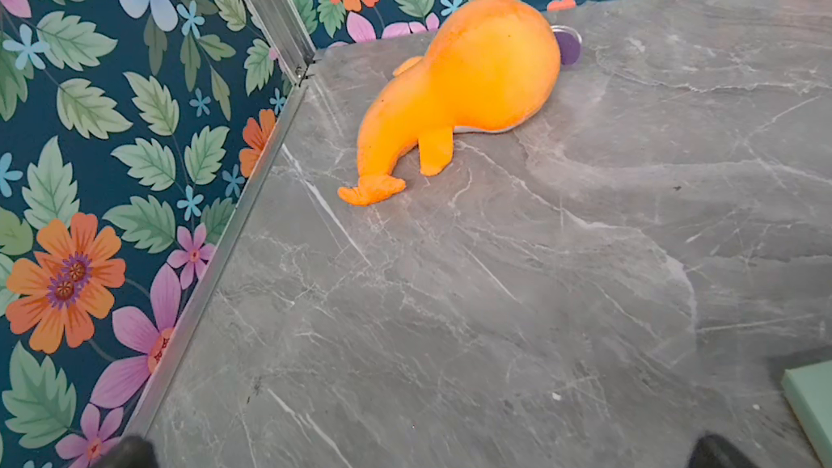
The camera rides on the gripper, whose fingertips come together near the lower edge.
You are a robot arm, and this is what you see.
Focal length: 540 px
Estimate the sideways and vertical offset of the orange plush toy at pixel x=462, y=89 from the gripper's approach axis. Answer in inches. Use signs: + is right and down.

(1.0, 2.9)

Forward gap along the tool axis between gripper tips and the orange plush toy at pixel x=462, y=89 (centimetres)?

37.2

